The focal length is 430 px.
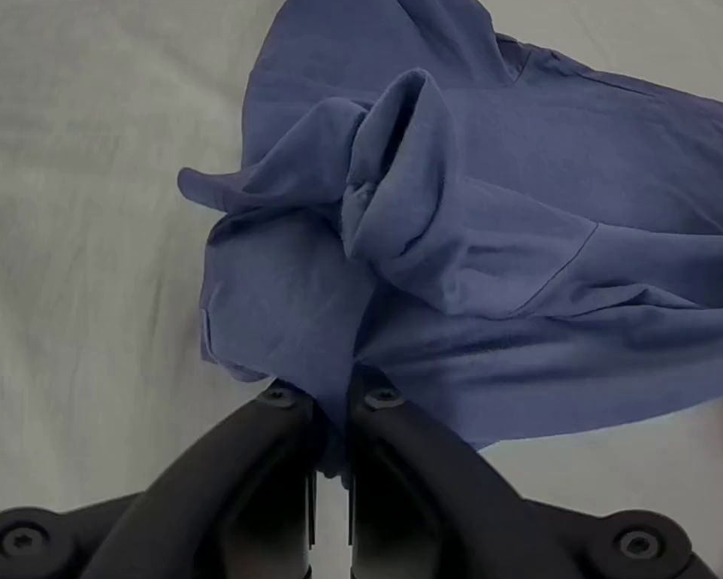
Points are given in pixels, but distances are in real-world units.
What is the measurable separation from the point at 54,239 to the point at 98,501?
5.30 inches

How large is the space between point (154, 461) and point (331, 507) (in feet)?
0.255

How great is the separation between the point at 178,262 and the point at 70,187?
8.4cm

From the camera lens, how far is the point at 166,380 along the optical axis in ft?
0.591

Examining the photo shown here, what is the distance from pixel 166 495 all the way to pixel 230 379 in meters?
0.125

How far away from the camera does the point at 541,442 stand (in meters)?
0.202

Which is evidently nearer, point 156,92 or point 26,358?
point 26,358

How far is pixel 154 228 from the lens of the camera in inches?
7.98

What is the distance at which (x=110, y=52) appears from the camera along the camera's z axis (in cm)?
23.6

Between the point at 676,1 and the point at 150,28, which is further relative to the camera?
the point at 676,1

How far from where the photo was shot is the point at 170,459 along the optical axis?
169mm

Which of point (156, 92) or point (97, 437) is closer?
point (97, 437)

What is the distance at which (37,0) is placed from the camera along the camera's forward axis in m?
0.243

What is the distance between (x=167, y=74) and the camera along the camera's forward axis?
23.7 cm

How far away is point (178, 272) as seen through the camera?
0.198 meters

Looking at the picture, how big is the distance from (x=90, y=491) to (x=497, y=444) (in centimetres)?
18.7

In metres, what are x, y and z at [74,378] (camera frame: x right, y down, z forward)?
(-0.131, 0.049, 0.170)

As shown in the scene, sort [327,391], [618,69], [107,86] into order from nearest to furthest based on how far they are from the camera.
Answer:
[327,391] → [107,86] → [618,69]

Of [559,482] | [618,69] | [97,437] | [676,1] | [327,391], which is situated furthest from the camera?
[676,1]

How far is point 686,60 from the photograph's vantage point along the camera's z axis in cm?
37.7

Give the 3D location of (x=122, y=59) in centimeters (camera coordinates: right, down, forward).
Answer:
(-16.9, -15.4, 23.6)

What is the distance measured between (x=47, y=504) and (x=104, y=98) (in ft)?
0.785

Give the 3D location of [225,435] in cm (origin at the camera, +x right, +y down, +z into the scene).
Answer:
(-2.7, 3.2, 8.5)
